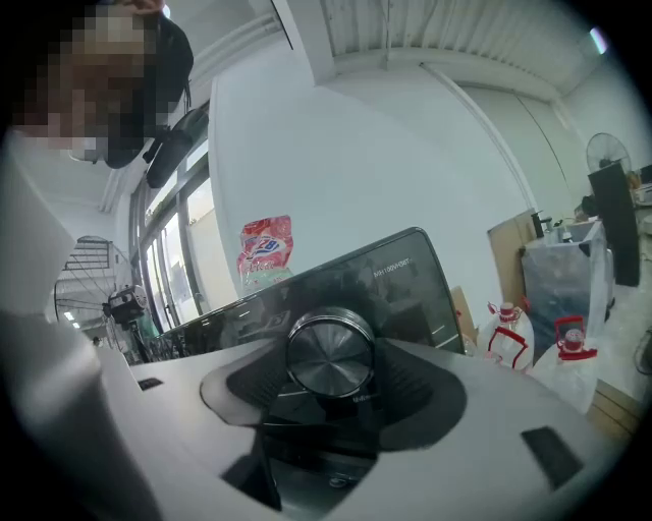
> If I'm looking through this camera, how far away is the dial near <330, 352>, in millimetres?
~96 millimetres
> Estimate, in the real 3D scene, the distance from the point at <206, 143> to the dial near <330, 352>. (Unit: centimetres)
~290 centimetres
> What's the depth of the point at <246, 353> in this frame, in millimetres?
~62 millimetres
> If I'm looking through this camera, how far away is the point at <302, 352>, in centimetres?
~10 centimetres
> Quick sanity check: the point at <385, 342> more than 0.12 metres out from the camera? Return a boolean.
false
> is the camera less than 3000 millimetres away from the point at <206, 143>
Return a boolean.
true
